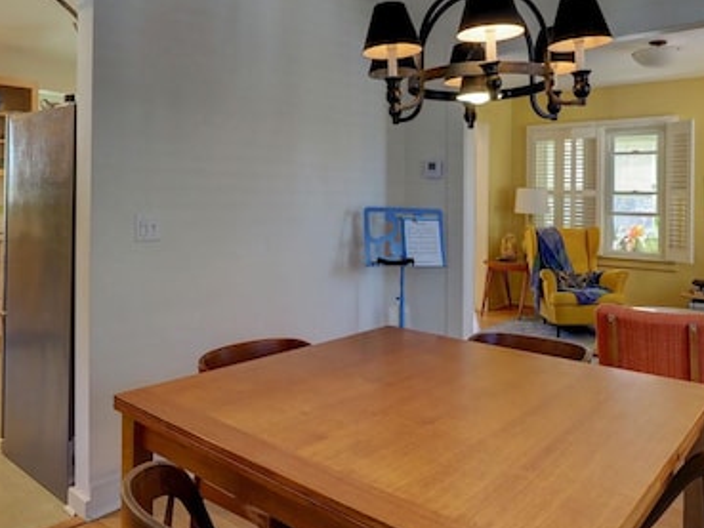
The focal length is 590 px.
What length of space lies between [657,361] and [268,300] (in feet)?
6.27

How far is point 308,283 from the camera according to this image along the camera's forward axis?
11.0 ft

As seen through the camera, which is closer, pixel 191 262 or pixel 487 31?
pixel 487 31

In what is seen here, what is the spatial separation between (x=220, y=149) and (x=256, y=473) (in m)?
1.95

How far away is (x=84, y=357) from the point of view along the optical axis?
8.03 feet

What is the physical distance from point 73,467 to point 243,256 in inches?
45.4

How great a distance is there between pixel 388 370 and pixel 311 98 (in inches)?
77.1

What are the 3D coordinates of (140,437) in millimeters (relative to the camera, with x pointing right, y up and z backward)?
(-525, -424, -1525)

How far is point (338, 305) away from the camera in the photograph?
3.59 meters

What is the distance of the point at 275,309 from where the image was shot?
3.20 m

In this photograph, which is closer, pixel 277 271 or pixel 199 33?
pixel 199 33

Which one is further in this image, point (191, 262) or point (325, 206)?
point (325, 206)

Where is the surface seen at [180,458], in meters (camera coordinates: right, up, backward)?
(-0.39, -0.44, -1.41)

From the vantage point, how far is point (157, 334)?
2.65 m

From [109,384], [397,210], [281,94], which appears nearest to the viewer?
[109,384]

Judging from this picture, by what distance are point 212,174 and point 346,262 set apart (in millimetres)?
1098

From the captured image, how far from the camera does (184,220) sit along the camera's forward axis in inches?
106

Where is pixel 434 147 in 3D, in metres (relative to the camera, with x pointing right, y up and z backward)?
(0.54, 0.77, -3.80)

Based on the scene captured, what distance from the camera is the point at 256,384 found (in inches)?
65.3

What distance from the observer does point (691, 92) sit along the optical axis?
583 cm

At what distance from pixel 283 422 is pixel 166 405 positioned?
1.02 ft

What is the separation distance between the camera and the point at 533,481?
1123mm

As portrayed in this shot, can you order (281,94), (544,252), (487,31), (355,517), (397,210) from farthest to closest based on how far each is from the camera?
1. (544,252)
2. (397,210)
3. (281,94)
4. (487,31)
5. (355,517)
